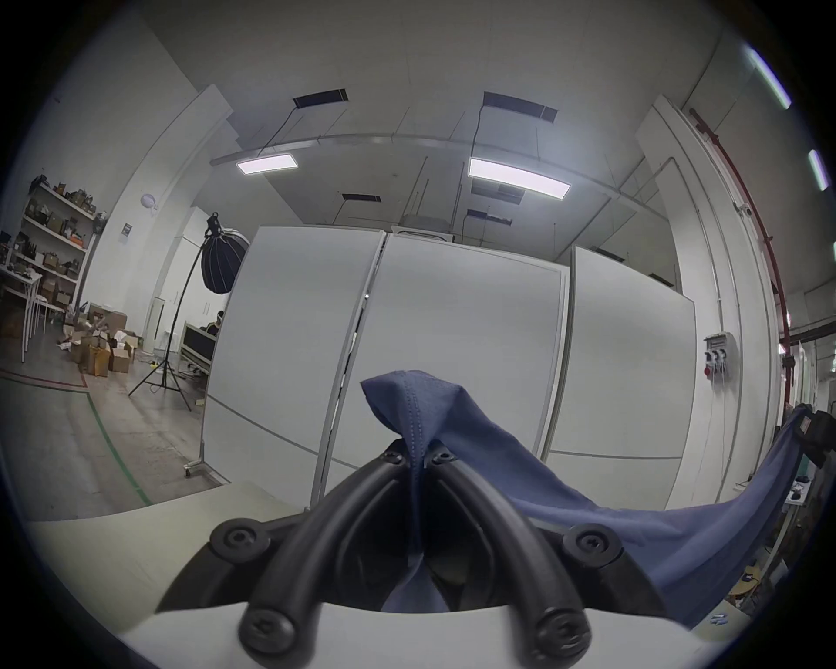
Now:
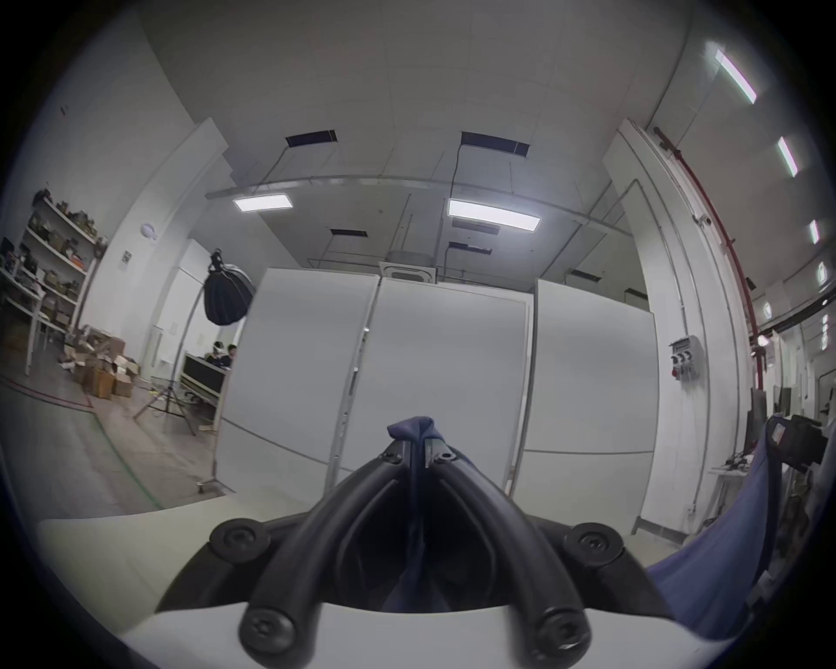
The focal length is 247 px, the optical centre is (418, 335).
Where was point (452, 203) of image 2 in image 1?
[473, 162]
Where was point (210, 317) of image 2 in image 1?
[208, 285]
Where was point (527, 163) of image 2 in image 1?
[555, 129]
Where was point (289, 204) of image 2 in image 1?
[294, 164]
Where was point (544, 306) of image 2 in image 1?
[582, 279]
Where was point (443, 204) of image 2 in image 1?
[463, 168]
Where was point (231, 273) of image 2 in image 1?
[229, 237]
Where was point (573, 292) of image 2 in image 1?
[613, 266]
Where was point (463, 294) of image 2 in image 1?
[487, 256]
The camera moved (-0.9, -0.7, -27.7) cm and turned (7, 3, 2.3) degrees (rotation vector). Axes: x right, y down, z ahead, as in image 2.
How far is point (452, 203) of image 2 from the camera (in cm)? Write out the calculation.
In image 1: (473, 162)
Lens distortion: too large to triangulate
Depth by eye ≈ 284.8 cm
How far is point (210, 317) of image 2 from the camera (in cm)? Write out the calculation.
In image 1: (208, 285)
Lens distortion: too large to triangulate
Depth by eye ≈ 247.6 cm
